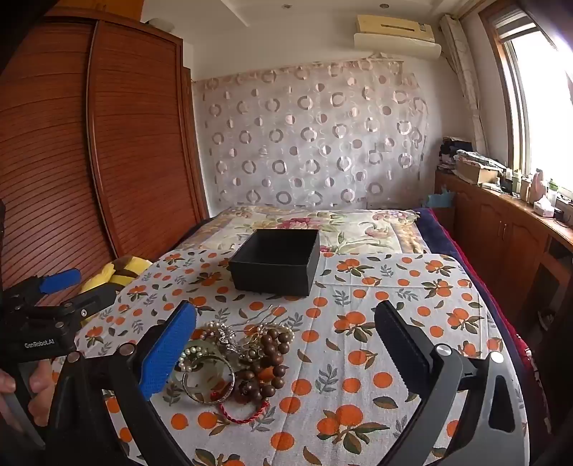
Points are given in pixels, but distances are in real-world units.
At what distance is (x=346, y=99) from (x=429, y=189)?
1.20 metres

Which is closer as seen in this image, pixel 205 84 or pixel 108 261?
pixel 108 261

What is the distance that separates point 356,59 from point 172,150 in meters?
1.85

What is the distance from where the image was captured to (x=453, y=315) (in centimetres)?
23.6

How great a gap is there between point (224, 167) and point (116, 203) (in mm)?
1597

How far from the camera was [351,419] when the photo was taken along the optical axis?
0.15 meters

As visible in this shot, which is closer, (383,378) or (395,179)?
(383,378)

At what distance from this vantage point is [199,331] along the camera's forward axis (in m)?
0.28

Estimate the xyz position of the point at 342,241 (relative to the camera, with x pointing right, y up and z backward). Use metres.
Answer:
(0.286, 0.004, -1.075)

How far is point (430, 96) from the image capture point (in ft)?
4.78

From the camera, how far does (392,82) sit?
4.927 ft

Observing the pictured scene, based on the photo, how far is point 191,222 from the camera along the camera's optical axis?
4.536 ft

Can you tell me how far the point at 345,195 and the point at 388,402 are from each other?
83.43 inches

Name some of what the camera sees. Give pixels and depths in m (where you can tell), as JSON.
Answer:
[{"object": "orange-print cloth", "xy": [358, 358], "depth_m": 0.218}, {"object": "silver bangle", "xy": [208, 380]}, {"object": "metal hairpin", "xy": [253, 321], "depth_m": 0.296}, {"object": "red cord bracelet", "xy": [245, 412]}]

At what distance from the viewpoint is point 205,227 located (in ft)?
4.22

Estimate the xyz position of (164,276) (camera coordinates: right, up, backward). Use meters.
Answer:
(-0.262, -0.075, -0.423)

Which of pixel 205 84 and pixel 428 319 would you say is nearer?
pixel 428 319

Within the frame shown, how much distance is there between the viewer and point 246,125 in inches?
78.64
